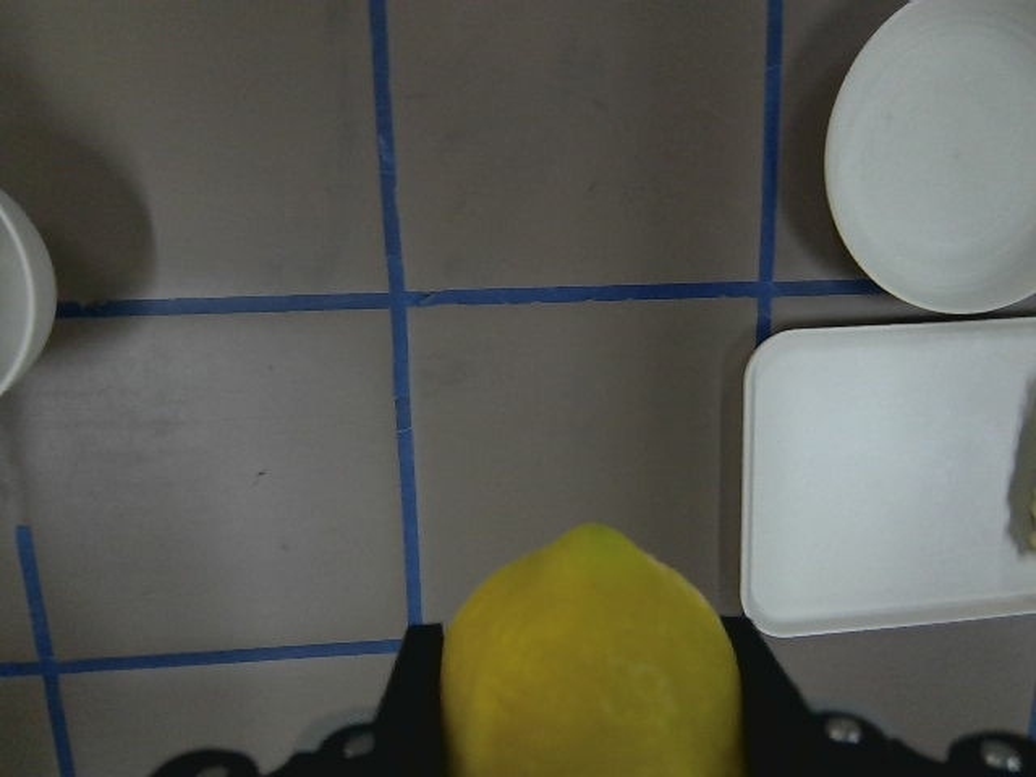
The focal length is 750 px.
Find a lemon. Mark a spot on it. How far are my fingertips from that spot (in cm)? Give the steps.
Where the fingertips would meet: at (576, 659), depth: about 16.0 cm
Lemon: at (591, 664), depth: about 12.2 cm
Forward = object depth - fingertip depth = 12.2 - 16.0 = -3.8 cm
Right of the fingertips: about 0.0 cm
Down from the fingertips: about -1.3 cm
Total distance = sqrt(forward^2 + right^2 + down^2) = sqrt((-3.8)^2 + 0.0^2 + (-1.3)^2) = 4.0 cm
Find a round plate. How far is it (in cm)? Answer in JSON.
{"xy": [929, 162], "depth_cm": 47.7}
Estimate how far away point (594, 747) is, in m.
0.116
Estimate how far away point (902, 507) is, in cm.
53.0
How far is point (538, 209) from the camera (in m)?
0.466
